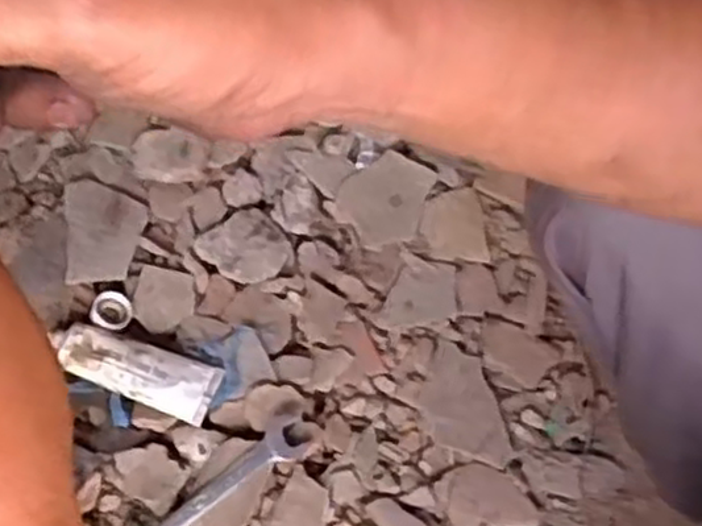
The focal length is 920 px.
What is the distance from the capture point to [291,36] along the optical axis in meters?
0.21

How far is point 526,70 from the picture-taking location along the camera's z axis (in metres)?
0.24

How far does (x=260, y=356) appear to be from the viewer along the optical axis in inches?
26.77

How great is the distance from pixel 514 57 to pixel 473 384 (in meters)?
0.48

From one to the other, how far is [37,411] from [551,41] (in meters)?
0.15

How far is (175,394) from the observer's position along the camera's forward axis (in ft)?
2.14

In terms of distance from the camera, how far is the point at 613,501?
659 millimetres

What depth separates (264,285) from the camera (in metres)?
0.71

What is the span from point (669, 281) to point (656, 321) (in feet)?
0.06

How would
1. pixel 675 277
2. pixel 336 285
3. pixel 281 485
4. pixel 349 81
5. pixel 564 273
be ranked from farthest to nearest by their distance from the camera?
pixel 336 285, pixel 281 485, pixel 564 273, pixel 675 277, pixel 349 81

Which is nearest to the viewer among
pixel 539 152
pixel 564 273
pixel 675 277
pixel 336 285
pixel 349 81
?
pixel 349 81

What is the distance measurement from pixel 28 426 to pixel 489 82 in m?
0.14

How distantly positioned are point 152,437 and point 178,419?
0.87 inches

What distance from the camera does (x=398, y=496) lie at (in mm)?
652

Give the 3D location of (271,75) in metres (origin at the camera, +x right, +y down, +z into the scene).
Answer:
(-0.018, -0.043, 0.213)

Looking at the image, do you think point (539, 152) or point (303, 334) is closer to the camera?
point (539, 152)

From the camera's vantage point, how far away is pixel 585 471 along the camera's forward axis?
66.6 cm

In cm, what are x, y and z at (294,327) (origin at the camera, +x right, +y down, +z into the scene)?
(-4.3, 4.9, 70.3)

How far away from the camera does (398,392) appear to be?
0.69 m

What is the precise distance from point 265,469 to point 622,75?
0.46 meters

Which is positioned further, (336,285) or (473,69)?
(336,285)

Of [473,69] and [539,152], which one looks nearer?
[473,69]

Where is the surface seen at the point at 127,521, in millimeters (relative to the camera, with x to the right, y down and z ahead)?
(-155, 179, 638)
